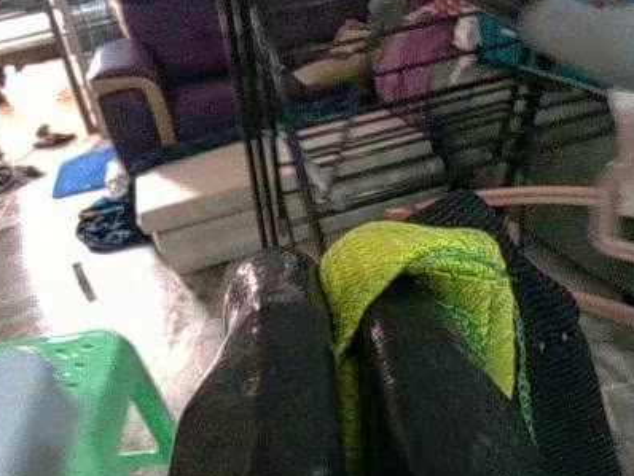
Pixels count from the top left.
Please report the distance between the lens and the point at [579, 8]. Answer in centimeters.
25.0 cm.
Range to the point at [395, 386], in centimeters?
6.5 cm.
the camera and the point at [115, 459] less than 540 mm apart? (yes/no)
No.
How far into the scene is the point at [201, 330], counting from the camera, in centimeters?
155.1 cm.
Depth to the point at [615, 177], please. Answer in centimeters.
32.4 cm.
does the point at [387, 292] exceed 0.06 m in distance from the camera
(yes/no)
Yes.
